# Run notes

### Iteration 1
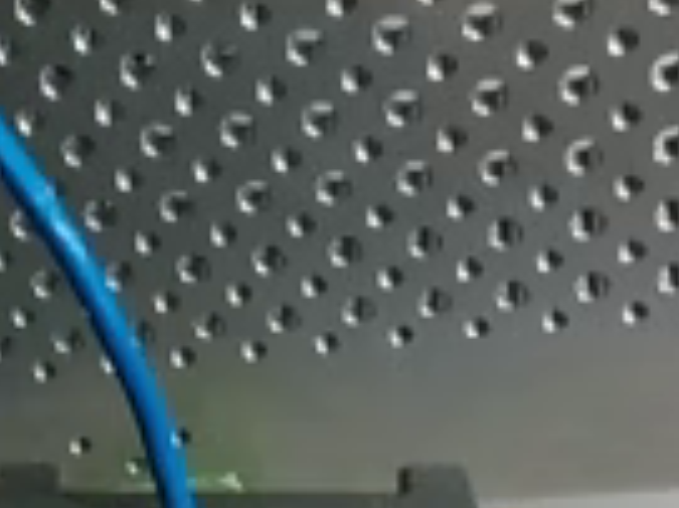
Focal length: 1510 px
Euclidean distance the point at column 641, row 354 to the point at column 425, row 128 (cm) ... 9.2

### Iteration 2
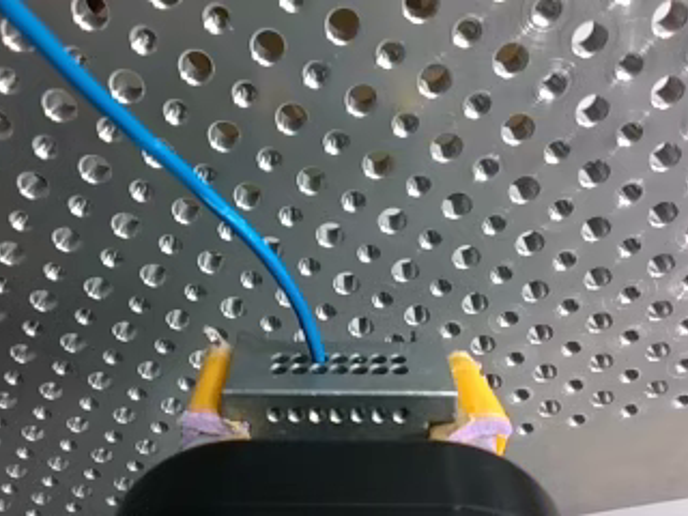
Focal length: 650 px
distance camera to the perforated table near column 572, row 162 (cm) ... 19.1
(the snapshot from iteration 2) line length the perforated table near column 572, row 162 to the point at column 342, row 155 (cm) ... 6.7
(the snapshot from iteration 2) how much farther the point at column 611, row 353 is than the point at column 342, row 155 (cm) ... 4.8

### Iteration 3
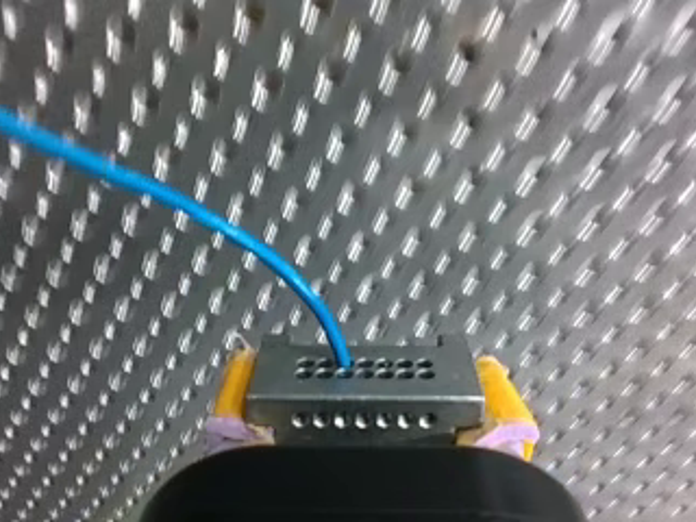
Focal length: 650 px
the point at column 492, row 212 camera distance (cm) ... 22.2

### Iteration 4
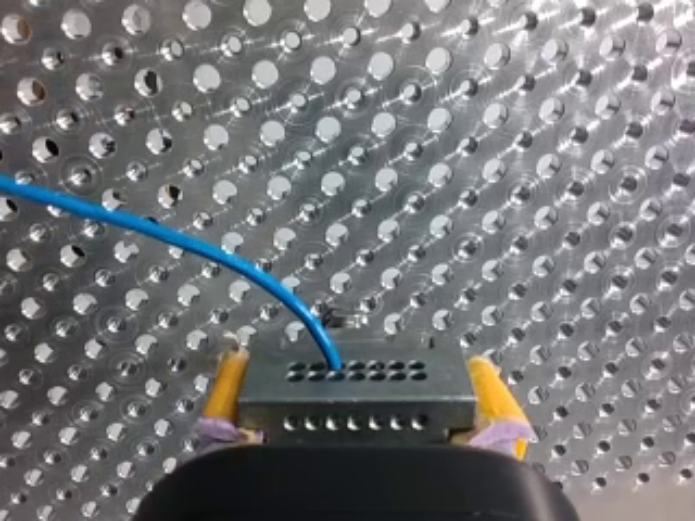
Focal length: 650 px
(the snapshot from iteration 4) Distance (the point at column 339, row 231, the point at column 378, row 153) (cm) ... 3.3
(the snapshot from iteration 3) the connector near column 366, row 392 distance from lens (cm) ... 11.3
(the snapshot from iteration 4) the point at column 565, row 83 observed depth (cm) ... 23.3
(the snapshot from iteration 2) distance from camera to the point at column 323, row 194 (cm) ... 19.5
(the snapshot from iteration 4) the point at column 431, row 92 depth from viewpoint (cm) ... 23.2
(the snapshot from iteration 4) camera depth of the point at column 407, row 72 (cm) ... 23.0
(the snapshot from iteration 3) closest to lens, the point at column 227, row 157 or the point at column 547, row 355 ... point at column 227, row 157
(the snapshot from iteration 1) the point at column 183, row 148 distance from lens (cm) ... 37.0
